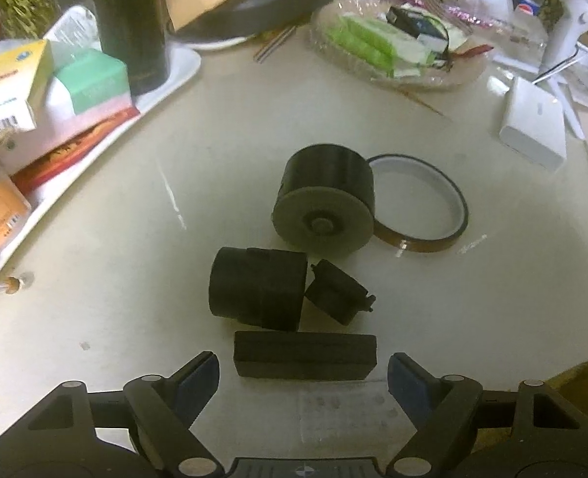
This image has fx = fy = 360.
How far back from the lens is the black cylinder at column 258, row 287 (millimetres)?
roughly 173 millimetres
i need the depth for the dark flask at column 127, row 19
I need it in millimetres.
roughly 265 millimetres
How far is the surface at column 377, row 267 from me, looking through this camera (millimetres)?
roughly 231 millimetres
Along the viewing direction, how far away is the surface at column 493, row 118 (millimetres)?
roughly 349 millimetres
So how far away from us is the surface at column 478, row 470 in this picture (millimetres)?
roughly 50 millimetres
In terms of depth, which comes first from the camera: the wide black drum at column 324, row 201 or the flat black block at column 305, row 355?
the flat black block
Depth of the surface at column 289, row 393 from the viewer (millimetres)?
roughly 182 millimetres
